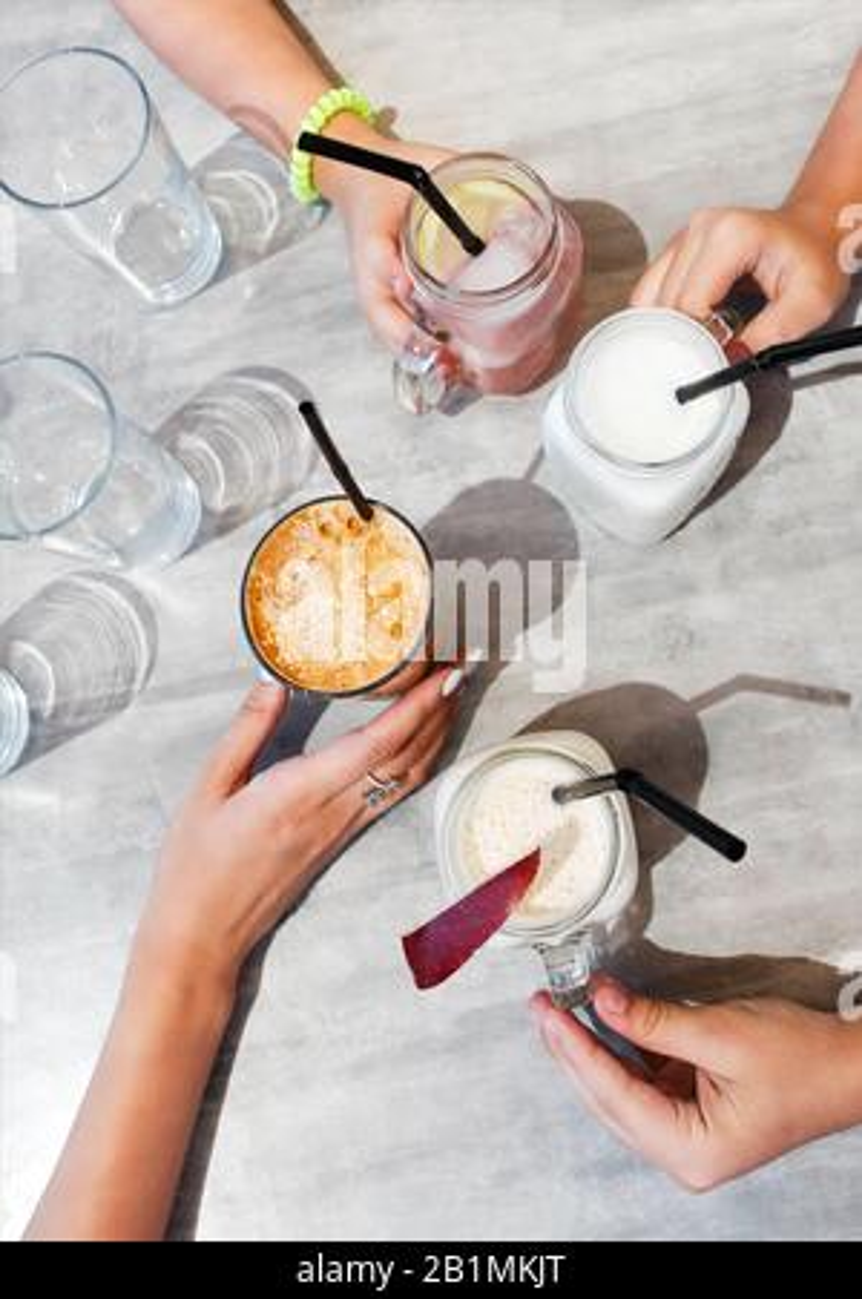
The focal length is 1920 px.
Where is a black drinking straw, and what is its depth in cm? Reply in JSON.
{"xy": [659, 806], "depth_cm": 71.2}
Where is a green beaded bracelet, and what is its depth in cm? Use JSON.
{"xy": [320, 127], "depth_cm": 82.5}
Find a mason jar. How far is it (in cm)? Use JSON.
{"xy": [610, 872], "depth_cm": 73.7}
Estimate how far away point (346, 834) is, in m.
0.794
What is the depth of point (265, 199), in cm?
85.3
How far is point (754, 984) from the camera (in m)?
0.775
